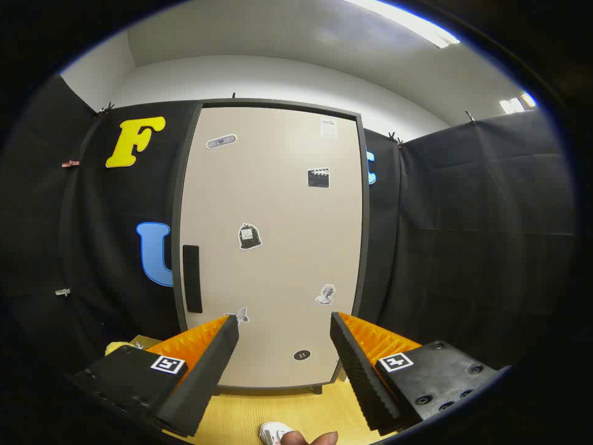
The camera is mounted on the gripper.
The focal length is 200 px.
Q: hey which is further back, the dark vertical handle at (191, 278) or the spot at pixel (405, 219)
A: the spot at pixel (405, 219)
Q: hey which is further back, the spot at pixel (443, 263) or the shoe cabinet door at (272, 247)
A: the spot at pixel (443, 263)
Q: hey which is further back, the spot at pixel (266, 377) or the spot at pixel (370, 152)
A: the spot at pixel (370, 152)
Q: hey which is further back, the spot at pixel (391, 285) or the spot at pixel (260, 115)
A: the spot at pixel (391, 285)
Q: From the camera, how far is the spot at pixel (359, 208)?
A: approx. 393 millimeters
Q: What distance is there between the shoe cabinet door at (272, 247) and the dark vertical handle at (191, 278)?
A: approx. 164 millimeters
